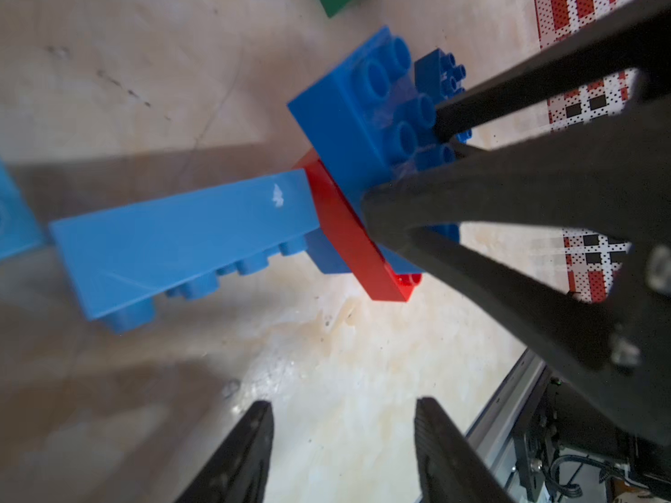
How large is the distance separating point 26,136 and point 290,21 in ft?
0.36

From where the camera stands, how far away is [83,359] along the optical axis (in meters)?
0.09

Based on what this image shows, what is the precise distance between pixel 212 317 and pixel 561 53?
0.13 metres

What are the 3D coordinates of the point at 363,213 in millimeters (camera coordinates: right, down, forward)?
(8, -10, 86)

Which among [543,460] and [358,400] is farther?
[543,460]

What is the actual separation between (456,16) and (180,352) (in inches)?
12.68

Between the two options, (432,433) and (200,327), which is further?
(200,327)

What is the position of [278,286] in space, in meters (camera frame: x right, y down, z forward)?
(-0.023, 0.013, 0.127)

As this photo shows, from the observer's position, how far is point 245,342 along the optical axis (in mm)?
116

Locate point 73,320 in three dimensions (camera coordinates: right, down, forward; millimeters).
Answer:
(-70, 17, 83)

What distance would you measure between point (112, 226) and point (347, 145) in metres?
0.06

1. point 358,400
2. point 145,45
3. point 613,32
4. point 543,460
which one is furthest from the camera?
point 543,460

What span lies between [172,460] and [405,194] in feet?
0.34

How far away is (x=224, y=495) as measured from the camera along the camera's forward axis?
6.2 cm

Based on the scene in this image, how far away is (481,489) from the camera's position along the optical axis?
0.06 metres

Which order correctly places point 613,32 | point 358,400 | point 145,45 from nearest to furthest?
point 613,32 → point 145,45 → point 358,400

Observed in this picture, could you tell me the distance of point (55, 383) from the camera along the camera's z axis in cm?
8.1

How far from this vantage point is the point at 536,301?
7.5 cm

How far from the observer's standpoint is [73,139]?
8.4cm

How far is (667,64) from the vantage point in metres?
0.07

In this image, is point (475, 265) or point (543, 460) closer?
point (475, 265)

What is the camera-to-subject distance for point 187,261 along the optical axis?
7.3 centimetres

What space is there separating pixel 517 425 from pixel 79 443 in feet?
1.09
